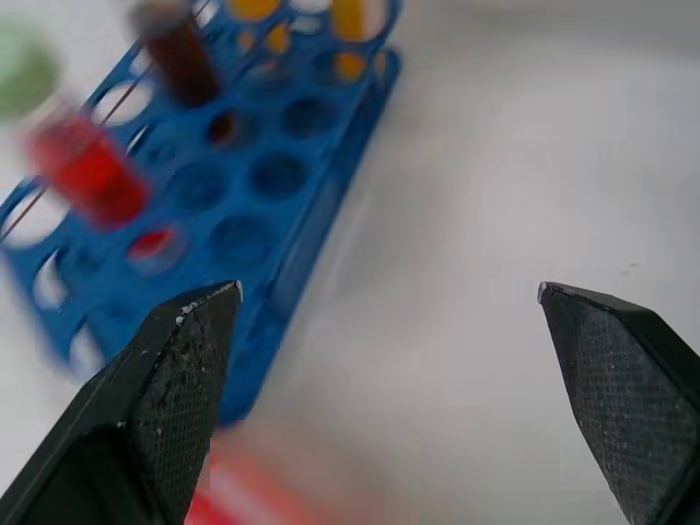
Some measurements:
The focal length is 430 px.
the camera and the red tube located at x=257, y=498 more than 11 cm apart?
Answer:
Yes.
the camera and the spot at pixel x=254, y=211 more than 30 cm apart?
Answer:
No.
the camera and the spot at pixel x=422, y=418 more than 30 cm apart?
Answer:
No.
